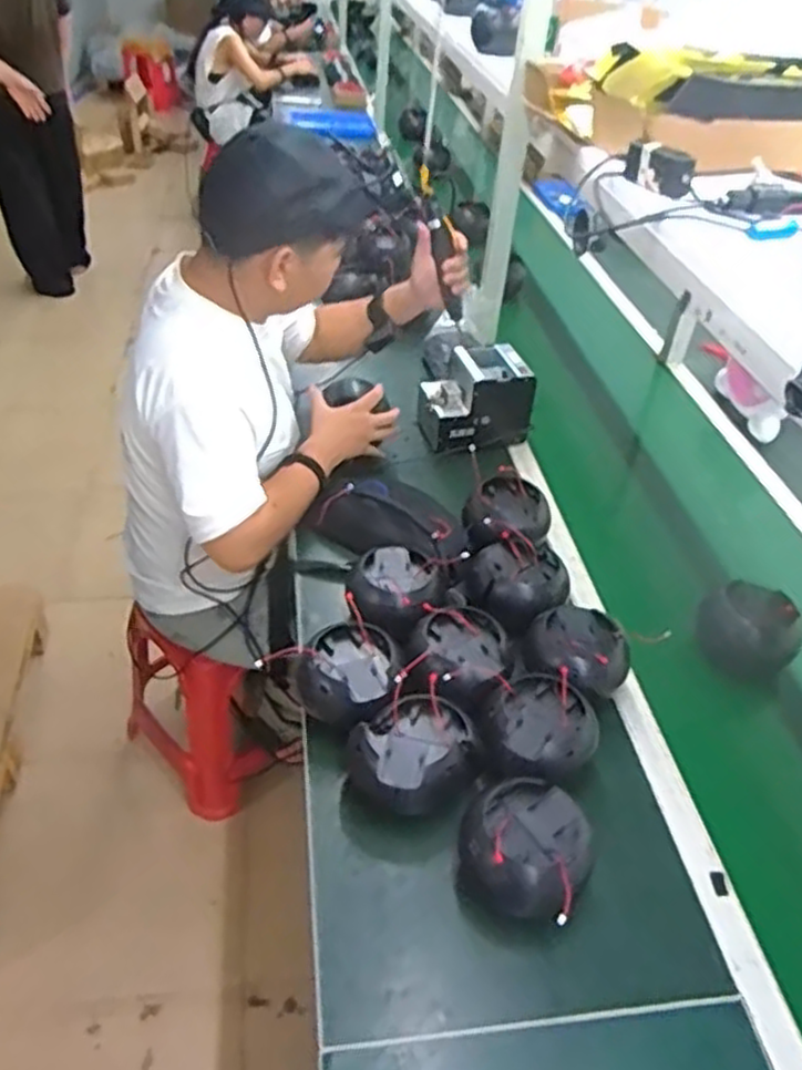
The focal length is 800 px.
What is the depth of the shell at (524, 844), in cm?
81.3
